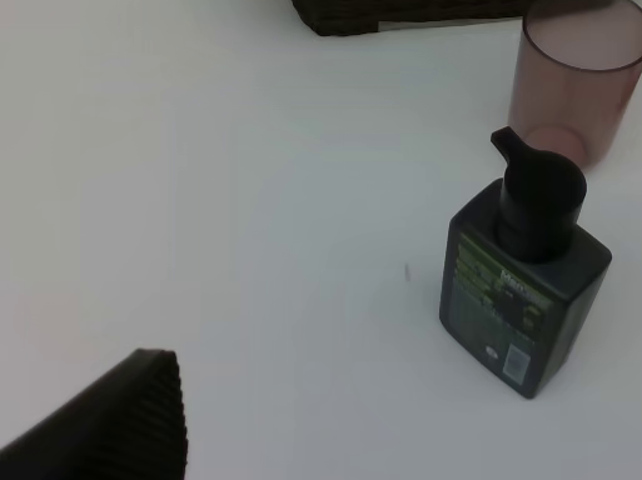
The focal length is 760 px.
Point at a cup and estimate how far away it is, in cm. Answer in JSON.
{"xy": [588, 40], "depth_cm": 43.7}
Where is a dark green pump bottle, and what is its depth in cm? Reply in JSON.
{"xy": [523, 269], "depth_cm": 31.7}
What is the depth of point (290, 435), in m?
0.384
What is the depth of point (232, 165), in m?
0.493
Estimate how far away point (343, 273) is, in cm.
44.5
